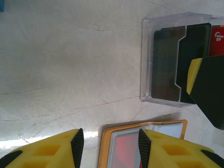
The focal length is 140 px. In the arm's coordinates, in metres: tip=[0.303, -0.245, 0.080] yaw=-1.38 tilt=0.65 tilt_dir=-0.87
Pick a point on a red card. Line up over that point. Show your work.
Red card: at (126, 151)
Spot straight below the gripper: (78, 110)
Gap right in the picture ≈ 0.057 m
Gap up in the picture ≈ -0.063 m
Picture right, in the arm's axes = (cos(yaw), sin(yaw)) = (cos(-1.38), sin(-1.38)) = (0.190, -0.982)
Picture up, in the arm's axes = (-sin(yaw), cos(yaw)) = (0.982, 0.190)
Move = gap right * picture right + gap up * picture up = 0.057 * (0.190, -0.982) + (-0.063) * (0.982, 0.190) = (-0.051, -0.068) m
New position = tip + move = (0.303, -0.245) + (-0.051, -0.068) = (0.252, -0.313) m
Length of the move = sqrt((-0.051)^2 + (-0.068)^2) = 0.085 m
Lined up before the move (within 0.02 m)? 0.085 >= 0.02, so no
